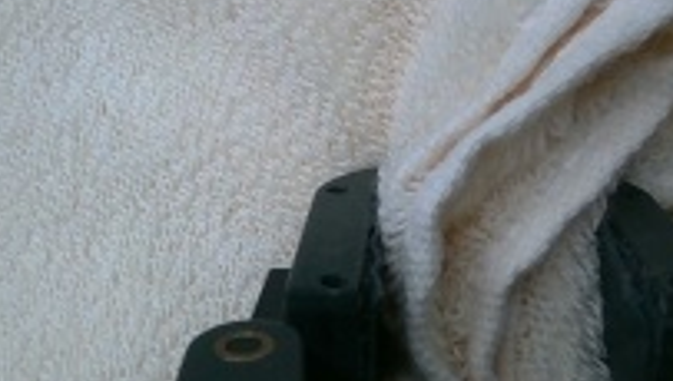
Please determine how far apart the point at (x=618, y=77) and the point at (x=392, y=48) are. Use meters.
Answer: 0.029 m
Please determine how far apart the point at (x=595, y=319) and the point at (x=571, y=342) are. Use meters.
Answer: 0.004 m
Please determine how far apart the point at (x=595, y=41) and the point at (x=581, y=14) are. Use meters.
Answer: 0.004 m
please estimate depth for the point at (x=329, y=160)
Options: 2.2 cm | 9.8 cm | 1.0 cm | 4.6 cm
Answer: 9.8 cm
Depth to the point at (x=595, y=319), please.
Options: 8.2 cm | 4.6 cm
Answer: 8.2 cm
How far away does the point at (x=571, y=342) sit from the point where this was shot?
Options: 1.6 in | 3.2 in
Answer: 3.2 in
